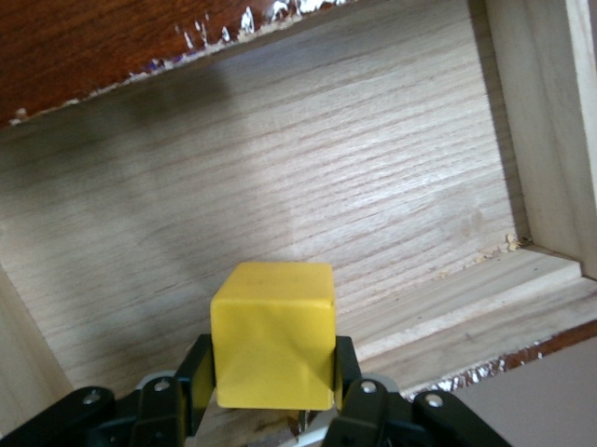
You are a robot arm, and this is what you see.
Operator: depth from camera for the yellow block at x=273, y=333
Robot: Estimated at 137 mm.
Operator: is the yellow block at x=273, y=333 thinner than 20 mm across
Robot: No
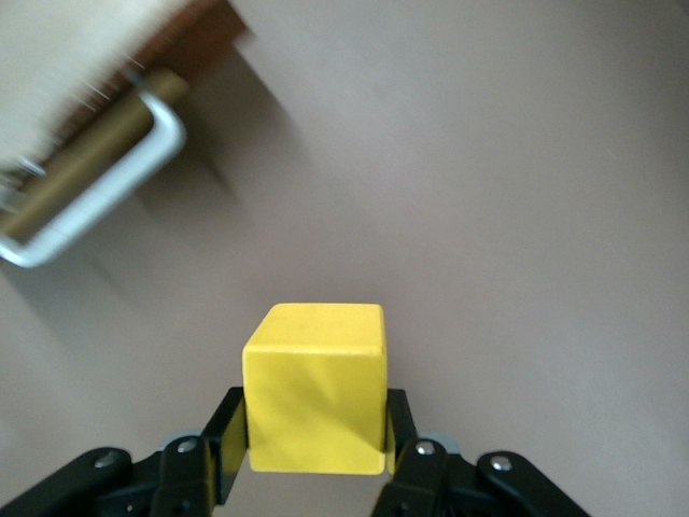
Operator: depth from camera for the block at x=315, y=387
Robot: Estimated at 138 mm.
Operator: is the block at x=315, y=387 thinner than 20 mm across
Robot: No
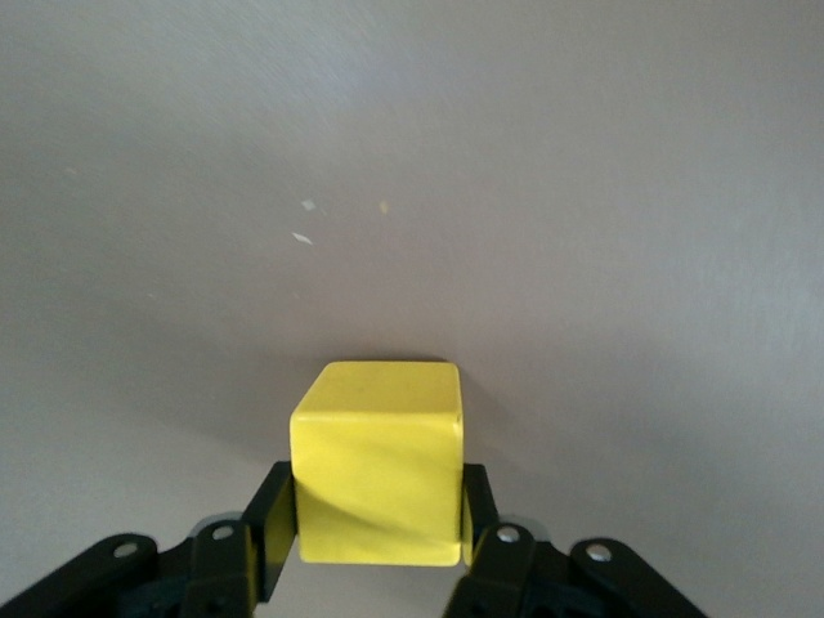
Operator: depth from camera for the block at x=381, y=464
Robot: Estimated at 141 mm.
